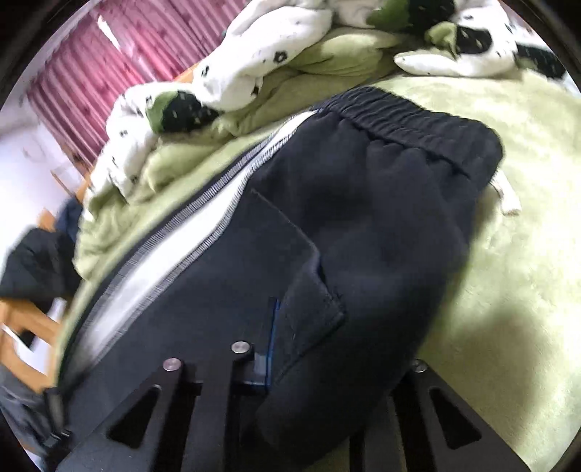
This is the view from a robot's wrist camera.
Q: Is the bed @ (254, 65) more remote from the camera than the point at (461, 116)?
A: Yep
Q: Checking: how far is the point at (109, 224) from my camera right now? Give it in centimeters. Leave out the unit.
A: 47.2
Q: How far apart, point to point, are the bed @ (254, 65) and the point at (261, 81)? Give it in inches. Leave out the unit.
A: 2.1
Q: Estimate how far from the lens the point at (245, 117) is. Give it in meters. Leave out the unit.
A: 0.386
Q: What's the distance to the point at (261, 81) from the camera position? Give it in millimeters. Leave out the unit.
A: 318
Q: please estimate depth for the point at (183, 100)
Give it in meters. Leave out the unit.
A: 0.362
